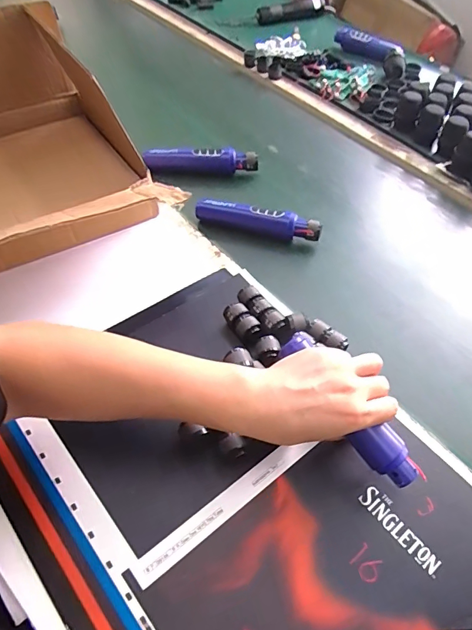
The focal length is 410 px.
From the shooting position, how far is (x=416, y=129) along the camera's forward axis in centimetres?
79.6

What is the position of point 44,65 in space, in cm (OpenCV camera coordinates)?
(-28.1, -37.0, 73.6)

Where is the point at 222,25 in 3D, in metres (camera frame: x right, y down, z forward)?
(-0.015, -0.724, 1.184)

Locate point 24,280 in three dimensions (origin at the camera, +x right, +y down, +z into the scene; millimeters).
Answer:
(-280, -37, 618)

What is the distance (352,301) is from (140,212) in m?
0.34

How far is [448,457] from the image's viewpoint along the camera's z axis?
39.7 centimetres

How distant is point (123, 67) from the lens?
47.33 inches

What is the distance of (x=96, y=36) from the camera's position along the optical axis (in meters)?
1.36

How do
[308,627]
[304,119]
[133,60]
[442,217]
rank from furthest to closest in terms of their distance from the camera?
[133,60], [304,119], [442,217], [308,627]

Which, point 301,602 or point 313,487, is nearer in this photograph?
point 301,602

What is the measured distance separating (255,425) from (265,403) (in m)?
0.02

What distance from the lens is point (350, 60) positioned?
1026 millimetres

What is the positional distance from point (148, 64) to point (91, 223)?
718 millimetres

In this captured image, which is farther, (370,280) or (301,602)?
(370,280)

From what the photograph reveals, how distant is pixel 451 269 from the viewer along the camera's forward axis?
0.61 meters

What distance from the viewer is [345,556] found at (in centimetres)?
34.1

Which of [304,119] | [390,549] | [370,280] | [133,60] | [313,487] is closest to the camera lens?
[390,549]

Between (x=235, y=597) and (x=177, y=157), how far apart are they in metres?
0.65

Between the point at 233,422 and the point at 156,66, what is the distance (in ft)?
3.49

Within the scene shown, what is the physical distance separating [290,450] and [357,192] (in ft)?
1.65

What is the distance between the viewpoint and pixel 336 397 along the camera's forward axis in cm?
33.6

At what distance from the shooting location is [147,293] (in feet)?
2.17
